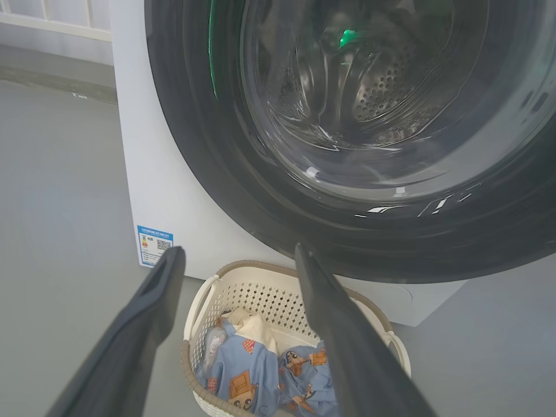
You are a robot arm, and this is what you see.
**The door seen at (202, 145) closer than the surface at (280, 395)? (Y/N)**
Y

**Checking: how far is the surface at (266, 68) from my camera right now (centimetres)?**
33.9 centimetres

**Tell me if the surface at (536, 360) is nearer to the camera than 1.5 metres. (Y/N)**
Y

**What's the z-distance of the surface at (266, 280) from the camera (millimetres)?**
503 millimetres

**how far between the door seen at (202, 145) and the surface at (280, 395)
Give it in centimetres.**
36.3 centimetres

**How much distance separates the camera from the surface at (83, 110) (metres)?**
1.008 metres

